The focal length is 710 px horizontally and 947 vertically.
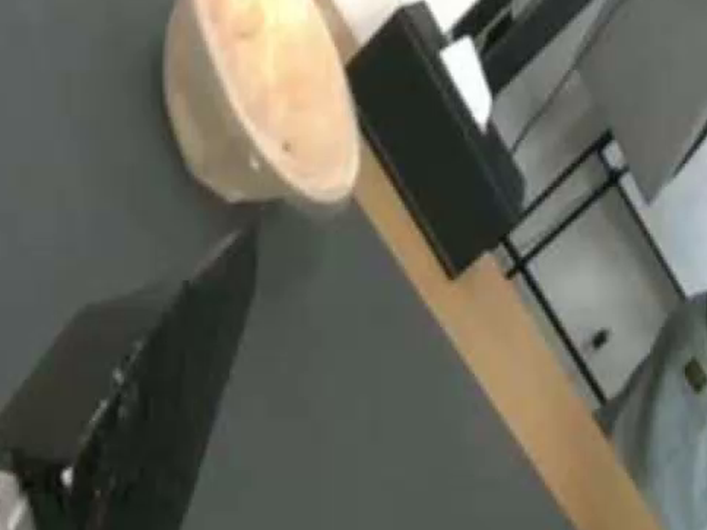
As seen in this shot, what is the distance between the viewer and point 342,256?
1.913ft

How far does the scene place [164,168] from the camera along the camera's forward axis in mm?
451

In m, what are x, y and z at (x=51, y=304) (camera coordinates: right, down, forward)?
(-0.131, 0.013, 0.341)

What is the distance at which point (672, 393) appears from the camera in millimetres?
1370

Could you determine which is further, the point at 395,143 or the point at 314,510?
the point at 395,143

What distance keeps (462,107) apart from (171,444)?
652 millimetres

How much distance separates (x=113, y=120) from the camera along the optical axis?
1.426 ft

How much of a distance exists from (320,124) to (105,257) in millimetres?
189

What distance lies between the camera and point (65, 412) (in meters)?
0.089

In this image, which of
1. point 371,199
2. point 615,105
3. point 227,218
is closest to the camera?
point 227,218

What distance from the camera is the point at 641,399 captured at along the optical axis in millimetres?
1437

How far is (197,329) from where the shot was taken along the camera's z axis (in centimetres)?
11.3

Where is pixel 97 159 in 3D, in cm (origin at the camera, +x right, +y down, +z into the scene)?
(-13.5, -4.2, 40.9)

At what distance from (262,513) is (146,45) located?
0.251m

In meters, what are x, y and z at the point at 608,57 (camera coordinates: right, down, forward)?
(0.695, -0.427, 1.859)

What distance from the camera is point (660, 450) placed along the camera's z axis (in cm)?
135.0

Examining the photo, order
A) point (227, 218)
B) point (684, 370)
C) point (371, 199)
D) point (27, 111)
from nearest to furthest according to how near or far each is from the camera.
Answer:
1. point (27, 111)
2. point (227, 218)
3. point (371, 199)
4. point (684, 370)

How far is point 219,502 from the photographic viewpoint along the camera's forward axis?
35.8 centimetres

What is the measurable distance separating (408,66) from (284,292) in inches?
11.71

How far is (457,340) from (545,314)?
2491 mm

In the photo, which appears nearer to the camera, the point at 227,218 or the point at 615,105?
the point at 227,218

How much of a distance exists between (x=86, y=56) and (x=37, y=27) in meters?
0.029

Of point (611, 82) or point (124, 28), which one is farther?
point (611, 82)
